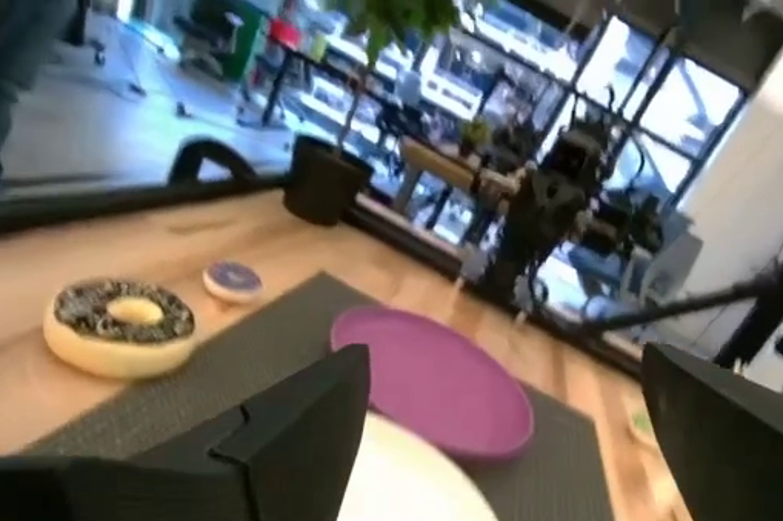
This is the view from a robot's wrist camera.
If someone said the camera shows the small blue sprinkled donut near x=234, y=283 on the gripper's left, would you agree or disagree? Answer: Agree.
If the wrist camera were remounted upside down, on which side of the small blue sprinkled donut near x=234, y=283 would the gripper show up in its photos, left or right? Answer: Left.
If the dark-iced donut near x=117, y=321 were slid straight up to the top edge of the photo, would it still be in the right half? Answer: No.
